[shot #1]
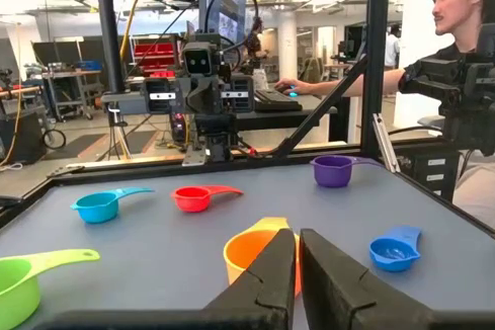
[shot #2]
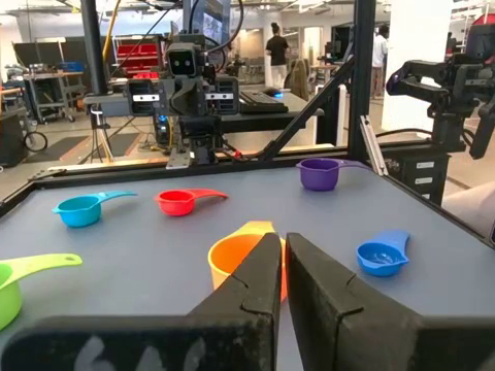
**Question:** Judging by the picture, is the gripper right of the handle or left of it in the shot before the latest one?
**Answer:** right

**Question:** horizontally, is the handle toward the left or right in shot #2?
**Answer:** left

